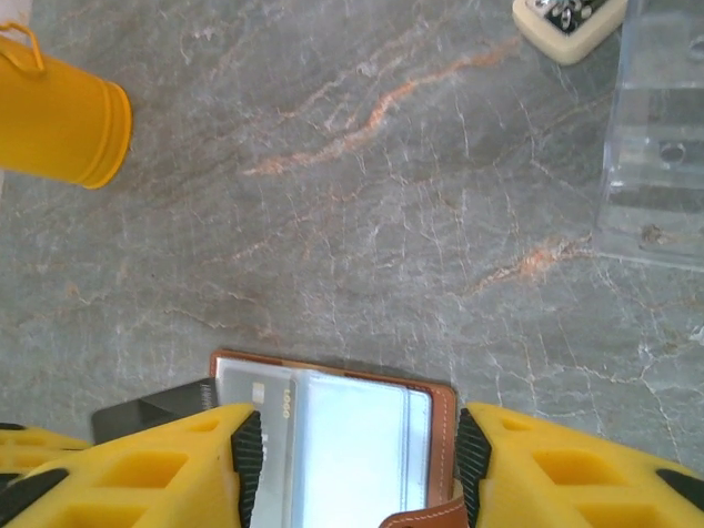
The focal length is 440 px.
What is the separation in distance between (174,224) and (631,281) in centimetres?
28.1

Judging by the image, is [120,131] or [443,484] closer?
[443,484]

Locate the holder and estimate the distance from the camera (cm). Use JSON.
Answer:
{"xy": [331, 439], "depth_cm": 22.2}

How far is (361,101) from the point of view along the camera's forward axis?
0.783 ft

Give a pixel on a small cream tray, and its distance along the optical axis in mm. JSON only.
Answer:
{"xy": [565, 19], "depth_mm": 175}

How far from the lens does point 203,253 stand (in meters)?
0.296

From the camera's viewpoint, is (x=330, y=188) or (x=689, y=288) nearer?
(x=689, y=288)

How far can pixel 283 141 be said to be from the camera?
266 mm

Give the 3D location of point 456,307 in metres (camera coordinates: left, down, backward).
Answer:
(-0.049, 0.021, -0.204)

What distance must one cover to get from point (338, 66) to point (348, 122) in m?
0.036

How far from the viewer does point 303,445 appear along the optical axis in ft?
0.757

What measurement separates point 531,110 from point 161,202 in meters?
0.259

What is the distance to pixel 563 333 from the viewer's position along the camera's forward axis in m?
0.180

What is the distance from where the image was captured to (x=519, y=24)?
7.55 inches

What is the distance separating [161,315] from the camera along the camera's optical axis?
0.314 metres

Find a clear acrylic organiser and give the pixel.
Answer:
[665, 140]

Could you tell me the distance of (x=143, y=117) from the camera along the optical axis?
34.3 centimetres

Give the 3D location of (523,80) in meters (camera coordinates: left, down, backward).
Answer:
(-0.078, -0.084, -0.194)

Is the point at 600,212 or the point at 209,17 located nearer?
the point at 600,212

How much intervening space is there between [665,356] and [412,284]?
10.7 centimetres
